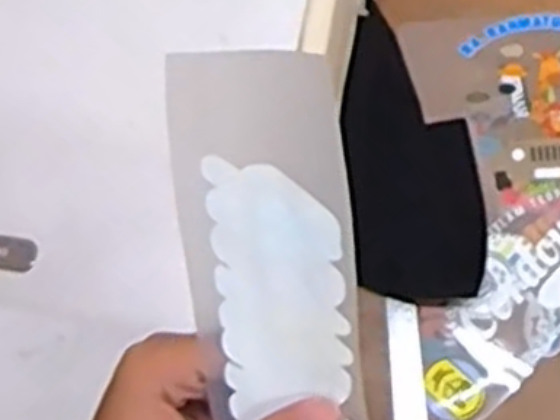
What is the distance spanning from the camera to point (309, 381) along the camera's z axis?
13.46 inches

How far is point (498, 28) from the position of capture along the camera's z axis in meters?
0.903

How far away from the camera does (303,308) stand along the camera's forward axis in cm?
33.4

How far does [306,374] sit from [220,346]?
33 millimetres

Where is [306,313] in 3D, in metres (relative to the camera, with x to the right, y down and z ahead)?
(0.009, 0.035, 0.334)

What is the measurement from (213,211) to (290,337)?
5.1 cm

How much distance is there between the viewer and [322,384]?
33.9 centimetres

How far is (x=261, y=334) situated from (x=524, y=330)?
0.515 metres

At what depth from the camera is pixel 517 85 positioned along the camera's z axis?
2.891ft

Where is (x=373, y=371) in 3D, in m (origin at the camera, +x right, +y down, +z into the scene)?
(0.079, 0.136, 0.814)

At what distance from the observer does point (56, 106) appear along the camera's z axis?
732mm

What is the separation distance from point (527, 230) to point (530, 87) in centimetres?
13.6

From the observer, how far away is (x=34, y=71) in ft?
2.437

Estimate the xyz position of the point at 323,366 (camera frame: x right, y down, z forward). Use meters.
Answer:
(0.015, 0.054, 0.337)

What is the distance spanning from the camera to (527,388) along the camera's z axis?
2.602 feet

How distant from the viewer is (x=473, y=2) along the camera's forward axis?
0.918 metres
